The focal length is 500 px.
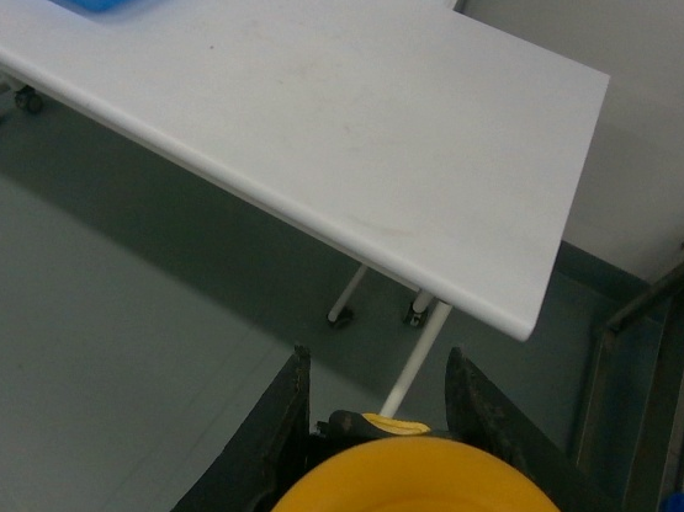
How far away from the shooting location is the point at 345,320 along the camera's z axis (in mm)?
1216

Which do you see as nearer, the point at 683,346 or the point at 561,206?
the point at 561,206

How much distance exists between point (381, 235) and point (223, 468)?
0.401 metres

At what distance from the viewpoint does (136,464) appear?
38.48 inches

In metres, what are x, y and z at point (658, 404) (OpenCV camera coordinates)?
(0.628, 0.295, 0.975)

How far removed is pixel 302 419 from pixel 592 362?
4.484ft

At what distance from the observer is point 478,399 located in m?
0.081

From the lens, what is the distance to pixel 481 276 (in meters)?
0.454

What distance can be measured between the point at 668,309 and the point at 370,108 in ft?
3.117

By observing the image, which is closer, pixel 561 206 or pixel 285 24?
pixel 561 206

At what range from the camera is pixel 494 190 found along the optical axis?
529 mm

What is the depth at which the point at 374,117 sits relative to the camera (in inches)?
22.32

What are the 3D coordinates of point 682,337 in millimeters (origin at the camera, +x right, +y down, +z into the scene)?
(704, 170, 1018)

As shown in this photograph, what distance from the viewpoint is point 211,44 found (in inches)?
23.40

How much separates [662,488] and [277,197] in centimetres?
85.8

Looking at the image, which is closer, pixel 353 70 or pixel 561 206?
pixel 561 206

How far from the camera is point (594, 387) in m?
1.186

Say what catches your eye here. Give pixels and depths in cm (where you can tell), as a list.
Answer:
- yellow button (415, 491): 6.3 cm
- grey floor (88, 320)
